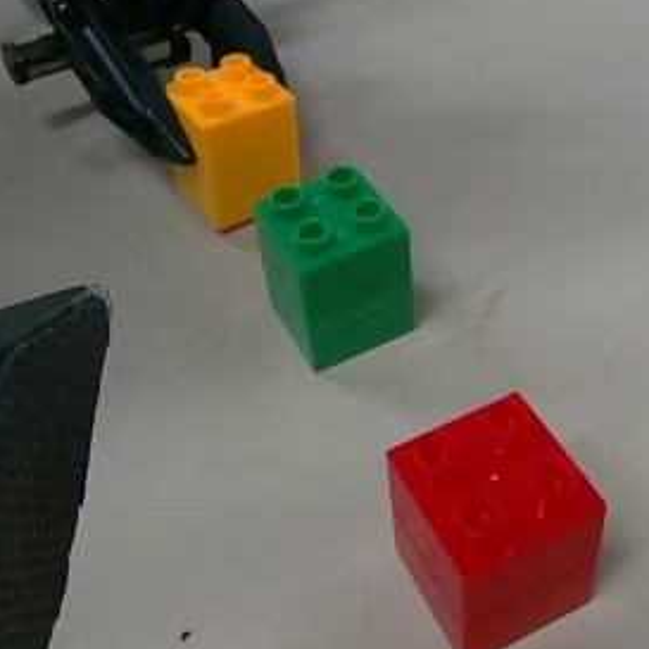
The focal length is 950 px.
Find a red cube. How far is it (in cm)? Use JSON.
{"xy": [493, 521], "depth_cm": 16.4}
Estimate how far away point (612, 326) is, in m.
0.25
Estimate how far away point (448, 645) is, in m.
0.19
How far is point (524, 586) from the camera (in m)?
0.17
